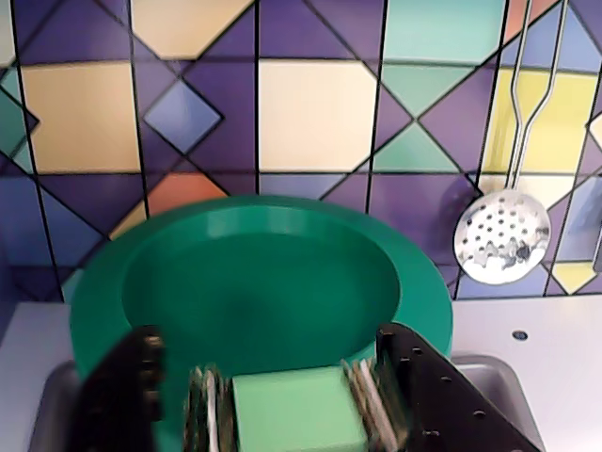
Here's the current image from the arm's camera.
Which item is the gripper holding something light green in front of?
The dark green round object
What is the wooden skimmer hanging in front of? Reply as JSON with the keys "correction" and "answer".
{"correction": "The skimmer looks like metal, not wood.", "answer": "a wall with a colourful tile pattern"}
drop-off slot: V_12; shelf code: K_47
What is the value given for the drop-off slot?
The drop-off slot is V_12.
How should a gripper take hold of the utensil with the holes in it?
Grip it by its thin handle, above the perforated bowl, and keep clear of the wall behind it.
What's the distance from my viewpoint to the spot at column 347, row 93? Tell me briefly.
The spot at column 347, row 93 has a depth from the camera of 306 mm.
